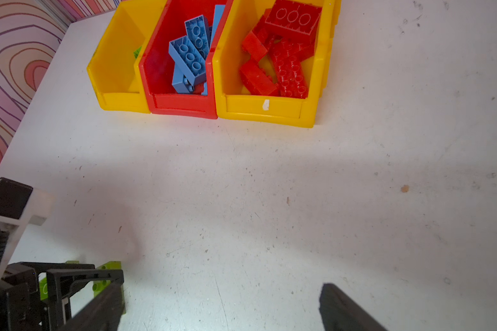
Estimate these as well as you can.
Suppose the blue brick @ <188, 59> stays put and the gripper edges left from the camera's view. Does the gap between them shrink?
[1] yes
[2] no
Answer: 1
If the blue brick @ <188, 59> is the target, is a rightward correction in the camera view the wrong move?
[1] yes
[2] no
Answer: 1
